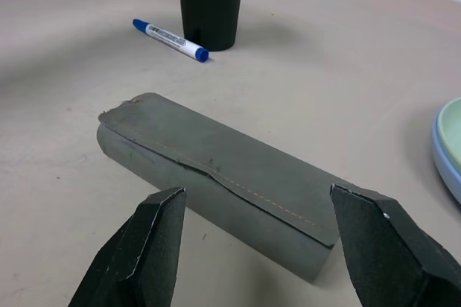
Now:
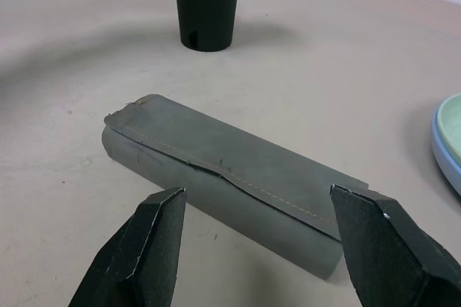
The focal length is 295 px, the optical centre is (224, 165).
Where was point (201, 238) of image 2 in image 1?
[191, 237]
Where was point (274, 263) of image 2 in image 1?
[263, 266]
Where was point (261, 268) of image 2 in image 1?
[249, 270]
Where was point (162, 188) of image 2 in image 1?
[157, 187]
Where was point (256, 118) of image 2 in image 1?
[254, 118]
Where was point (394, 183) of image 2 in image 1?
[391, 188]
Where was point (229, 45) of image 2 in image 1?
[232, 44]
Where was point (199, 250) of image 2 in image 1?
[187, 250]
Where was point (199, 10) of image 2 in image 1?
[201, 9]
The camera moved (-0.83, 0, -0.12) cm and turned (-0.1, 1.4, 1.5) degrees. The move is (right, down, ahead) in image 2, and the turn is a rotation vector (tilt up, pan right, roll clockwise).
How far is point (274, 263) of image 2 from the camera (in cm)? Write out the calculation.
In image 1: (263, 266)
Lens distortion: small
Corrected for the turn = (263, 266) rotated by (0.1, -1.4, -1.5) degrees = (258, 264)
Disparity in x = 258 - 274 = -16 px
Pixels from centre = 258 - 224 = 34 px
Depth = (focal length × move right - pixels from centre × move ahead) / disparity = (295 × (-0.83) - 34 × (-0.12)) / (-16) = (-244.85 - (-4.08)) / (-16) = -240.77 / (-16) = 15.0 cm
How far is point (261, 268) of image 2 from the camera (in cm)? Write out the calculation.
In image 1: (249, 270)
Lens distortion: small
Corrected for the turn = (249, 270) rotated by (0.1, -1.4, -1.5) degrees = (244, 269)
Disparity in x = 244 - 261 = -17 px
Pixels from centre = 244 - 224 = 20 px
Depth = (focal length × move right - pixels from centre × move ahead) / disparity = (295 × (-0.83) - 20 × (-0.12)) / (-17) = (-244.85 - (-2.4)) / (-17) = -242.45 / (-17) = 14.3 cm
